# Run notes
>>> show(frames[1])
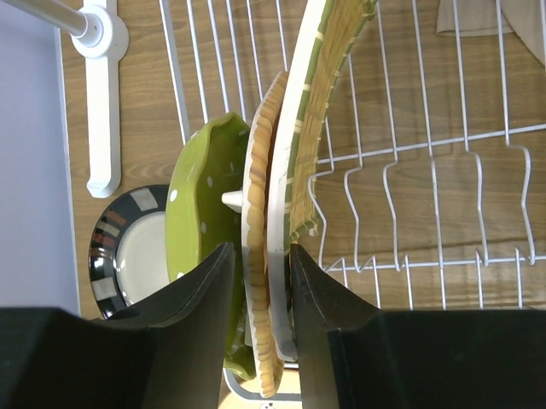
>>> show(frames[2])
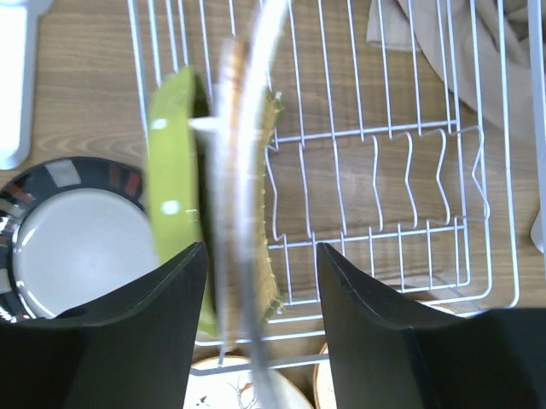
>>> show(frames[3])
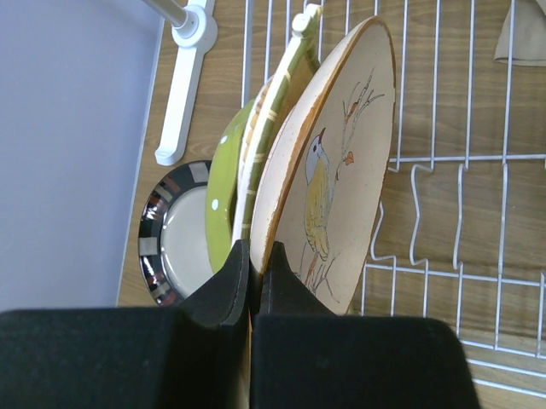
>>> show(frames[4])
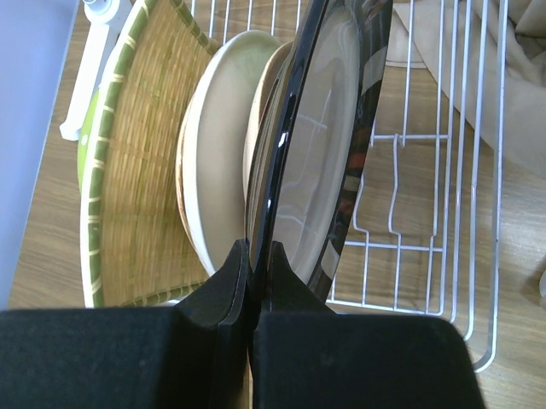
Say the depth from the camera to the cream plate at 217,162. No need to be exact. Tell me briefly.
Around 19 cm.
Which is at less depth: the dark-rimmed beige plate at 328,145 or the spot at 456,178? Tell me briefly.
the dark-rimmed beige plate at 328,145
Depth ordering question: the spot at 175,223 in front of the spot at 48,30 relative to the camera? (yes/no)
Yes
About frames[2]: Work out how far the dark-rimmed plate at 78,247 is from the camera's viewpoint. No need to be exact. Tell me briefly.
Maybe 35 cm.
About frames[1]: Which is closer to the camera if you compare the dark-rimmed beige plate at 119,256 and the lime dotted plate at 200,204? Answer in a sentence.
The nearer one is the lime dotted plate.
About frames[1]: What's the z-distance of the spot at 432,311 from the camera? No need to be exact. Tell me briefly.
Around 3 cm.
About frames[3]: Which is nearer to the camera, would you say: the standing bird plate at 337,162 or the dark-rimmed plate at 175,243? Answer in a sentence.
The standing bird plate sits closer.
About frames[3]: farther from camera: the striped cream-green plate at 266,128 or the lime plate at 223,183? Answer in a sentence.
The lime plate is deeper.
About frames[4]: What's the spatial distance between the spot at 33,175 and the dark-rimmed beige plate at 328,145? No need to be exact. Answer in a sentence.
It's about 52 cm.
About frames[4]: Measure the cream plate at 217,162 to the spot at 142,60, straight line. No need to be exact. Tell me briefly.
Straight line: 8 cm.
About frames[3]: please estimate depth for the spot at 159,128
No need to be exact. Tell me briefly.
Maybe 50 cm.
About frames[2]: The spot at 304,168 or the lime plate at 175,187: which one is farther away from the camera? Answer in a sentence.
The spot at 304,168 is further.
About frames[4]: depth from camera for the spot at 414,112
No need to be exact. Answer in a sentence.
It's 35 cm away.
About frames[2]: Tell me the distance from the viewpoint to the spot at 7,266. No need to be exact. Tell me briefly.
Roughly 35 cm from the viewpoint.
